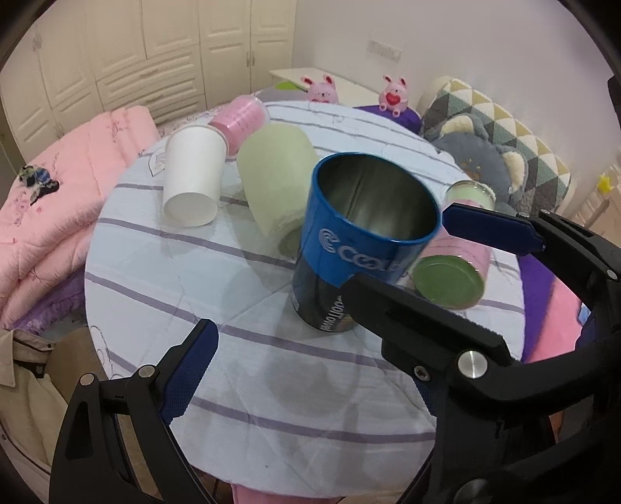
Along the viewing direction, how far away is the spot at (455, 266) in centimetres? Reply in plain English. The camera is 15.0 cm from the spot at (455, 266).
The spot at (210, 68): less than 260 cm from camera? yep
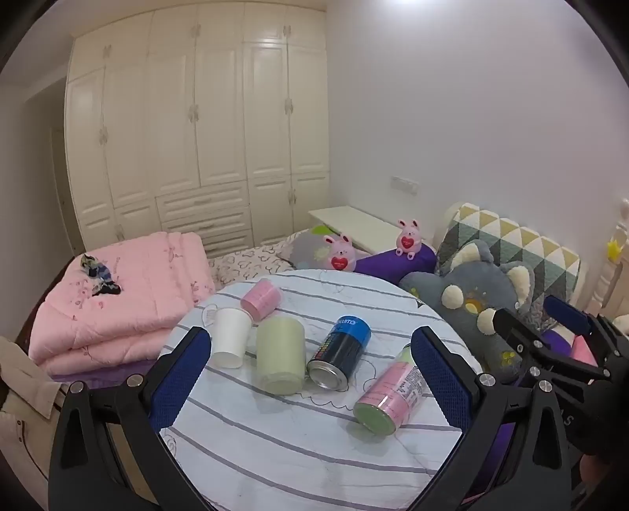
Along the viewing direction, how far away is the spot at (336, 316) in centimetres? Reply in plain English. The camera is 46.9 cm from the spot at (336, 316).
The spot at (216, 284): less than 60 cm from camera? nope
